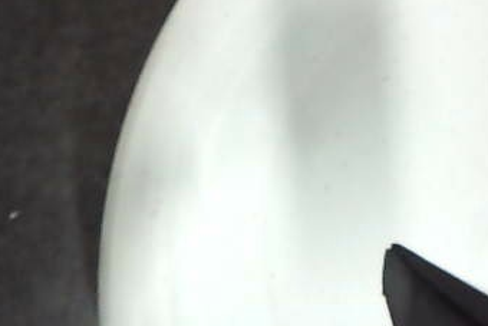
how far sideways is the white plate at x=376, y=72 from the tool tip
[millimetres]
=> right by 52 millimeters
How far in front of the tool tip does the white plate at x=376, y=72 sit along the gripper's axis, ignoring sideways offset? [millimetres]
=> about 49 millimeters
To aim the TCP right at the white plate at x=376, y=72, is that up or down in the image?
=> up
